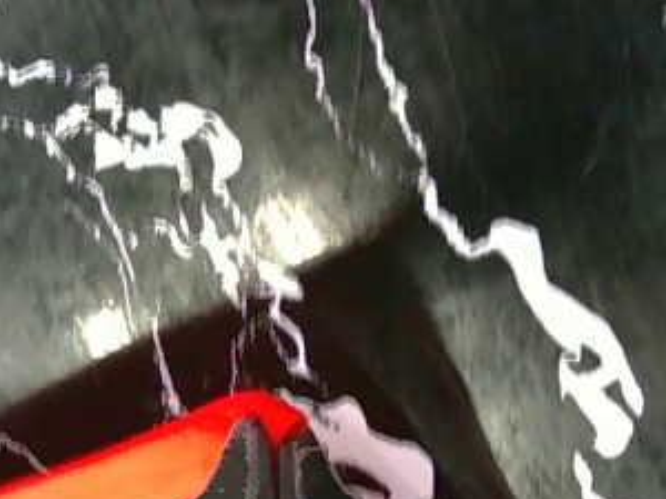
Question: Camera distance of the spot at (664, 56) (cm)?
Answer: 14.3 centimeters

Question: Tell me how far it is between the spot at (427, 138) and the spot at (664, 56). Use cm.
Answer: 4.0 centimeters

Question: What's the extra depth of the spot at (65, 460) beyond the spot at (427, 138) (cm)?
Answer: 5.3 centimeters

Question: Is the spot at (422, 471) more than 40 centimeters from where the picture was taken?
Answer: no

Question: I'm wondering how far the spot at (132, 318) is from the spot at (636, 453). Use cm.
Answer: 10.8 centimeters

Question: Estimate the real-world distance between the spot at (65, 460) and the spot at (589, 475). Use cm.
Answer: 12.4 centimeters

